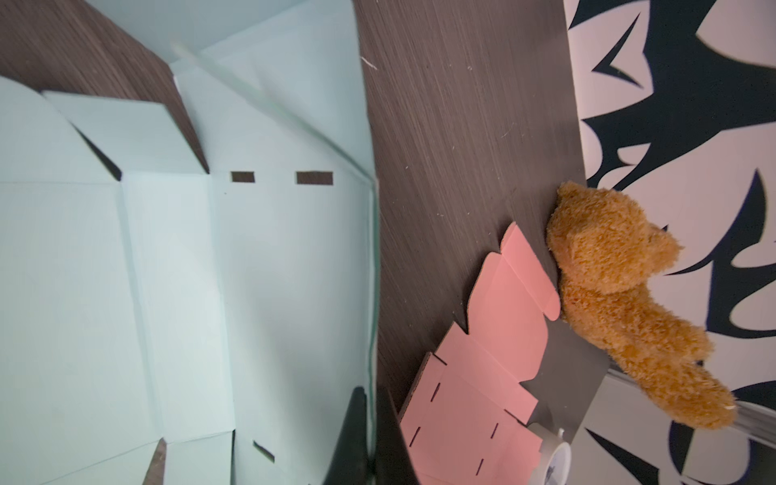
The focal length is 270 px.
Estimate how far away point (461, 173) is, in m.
0.276
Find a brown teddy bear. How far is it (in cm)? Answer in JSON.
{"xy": [610, 249], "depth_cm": 29.8}
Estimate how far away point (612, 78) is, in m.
0.387
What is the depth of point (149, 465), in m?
0.150
